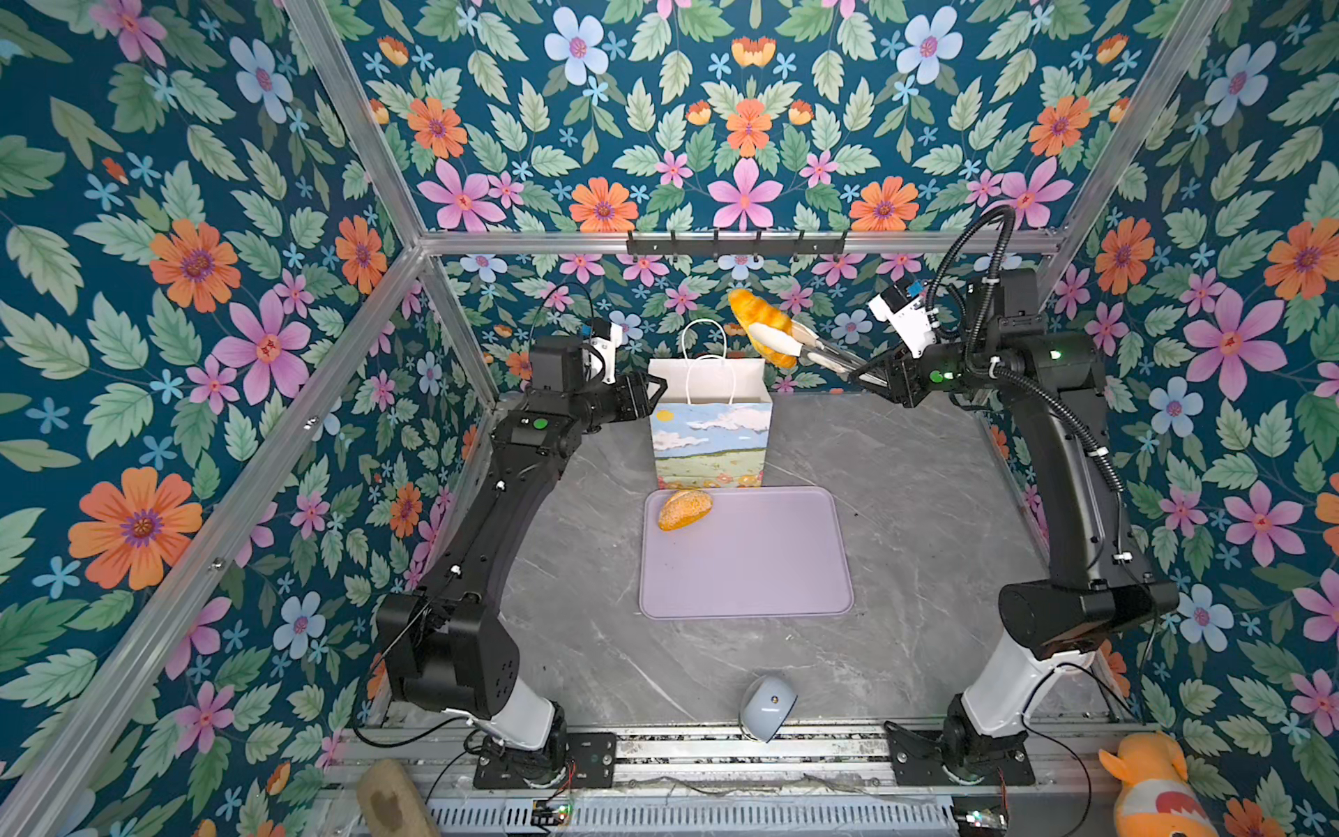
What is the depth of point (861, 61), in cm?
74.0
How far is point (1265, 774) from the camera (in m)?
0.63
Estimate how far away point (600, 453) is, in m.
1.14
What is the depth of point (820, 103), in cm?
78.5
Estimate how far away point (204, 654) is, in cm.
58.4
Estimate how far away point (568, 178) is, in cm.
86.4
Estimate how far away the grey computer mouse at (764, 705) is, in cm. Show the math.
True size ≈ 8.5 cm
Endpoints: (749, 732), (779, 678)
Size in pixels = √((779 - 749)² + (732 - 678)²) = 62 px
Focal length ≈ 510 px
Distance = focal length × true size / size in pixels = 510 × 8.5 / 62 = 69.9 cm
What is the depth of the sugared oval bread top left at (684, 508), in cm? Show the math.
True size ≈ 11.2 cm
Endpoints: (658, 521), (710, 495)
Size in pixels = √((710 - 658)² + (521 - 495)²) = 58 px
Distance = focal length × true size / size in pixels = 510 × 11.2 / 58 = 98.5 cm
